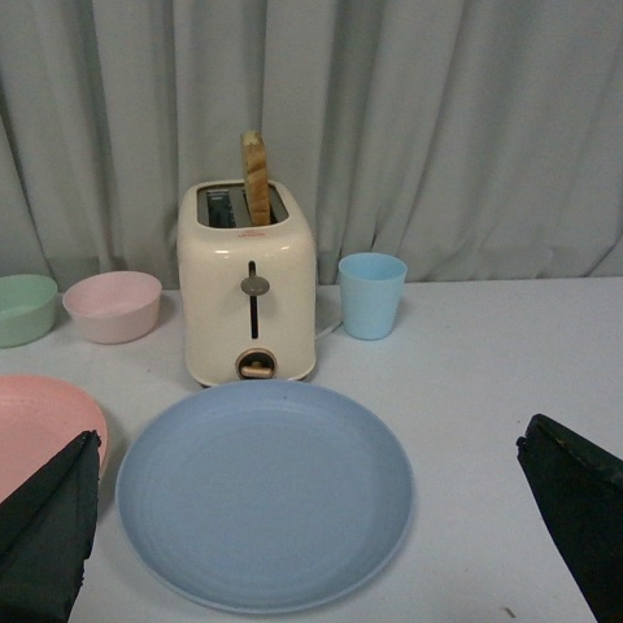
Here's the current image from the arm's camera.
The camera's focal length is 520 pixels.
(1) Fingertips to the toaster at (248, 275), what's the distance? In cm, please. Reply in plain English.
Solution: Measured from the fingertips, the toaster at (248, 275) is 35.5 cm away.
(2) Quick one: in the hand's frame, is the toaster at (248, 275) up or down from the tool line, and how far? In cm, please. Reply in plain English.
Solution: The gripper's vertical error to the toaster at (248, 275), expressed in its own frame, is 12.4 cm down.
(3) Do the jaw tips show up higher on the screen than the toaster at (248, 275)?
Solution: No.
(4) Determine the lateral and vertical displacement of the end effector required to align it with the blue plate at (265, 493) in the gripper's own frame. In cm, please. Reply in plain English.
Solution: In the end effector's frame, pointing the fingers straight at the blue plate at (265, 493) calls for a shift of 0.6 cm to the right and 25.5 cm down.
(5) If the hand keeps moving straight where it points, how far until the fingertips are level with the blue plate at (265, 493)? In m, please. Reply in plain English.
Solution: Measured along the approach axis, the fingertips are short of the blue plate at (265, 493) by 0.208 m.
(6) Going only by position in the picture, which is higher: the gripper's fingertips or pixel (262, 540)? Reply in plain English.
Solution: In the picture, the gripper's fingertips appear higher than pixel (262, 540).
